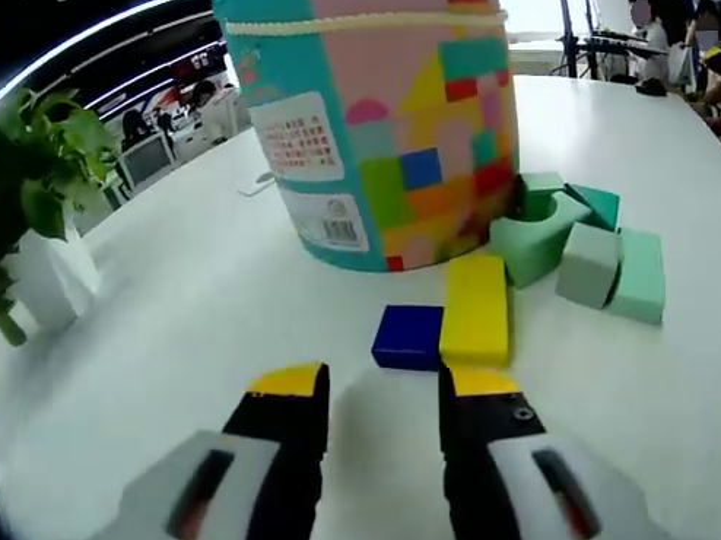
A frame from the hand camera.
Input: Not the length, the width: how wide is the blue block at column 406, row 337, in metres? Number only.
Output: 0.028
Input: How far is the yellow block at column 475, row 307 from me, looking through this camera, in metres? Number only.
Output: 0.136
